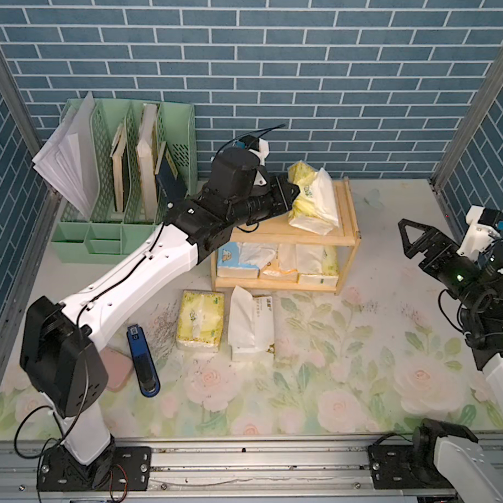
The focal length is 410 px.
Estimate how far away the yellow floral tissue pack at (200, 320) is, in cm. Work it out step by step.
Physical span ~ 11.2 cm
Opposite edges: (175, 320), (225, 320)
Apparent span = 225 - 175 = 50 px
Distance from the camera = focal length * physical span / apparent span = 410 * 11.2 / 50 = 91.8 cm
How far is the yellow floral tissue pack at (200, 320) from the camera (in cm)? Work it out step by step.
Physical span ~ 14.1 cm
Opposite edges: (200, 289), (200, 351)
Apparent span = 351 - 289 = 62 px
Distance from the camera = focal length * physical span / apparent span = 410 * 14.1 / 62 = 93.2 cm
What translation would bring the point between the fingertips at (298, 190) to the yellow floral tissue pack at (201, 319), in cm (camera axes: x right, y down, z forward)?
-19.3, 27.9, 15.0
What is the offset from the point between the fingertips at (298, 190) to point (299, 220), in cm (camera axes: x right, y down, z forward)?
-0.2, 5.6, -2.1
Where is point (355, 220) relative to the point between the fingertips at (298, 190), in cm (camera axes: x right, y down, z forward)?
13.4, 5.8, 9.2
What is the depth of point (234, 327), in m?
0.863
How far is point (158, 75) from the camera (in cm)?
100.5
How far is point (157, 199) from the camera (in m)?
1.059
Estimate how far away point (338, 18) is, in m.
0.900
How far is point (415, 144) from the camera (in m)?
1.178
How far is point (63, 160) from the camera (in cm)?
92.1
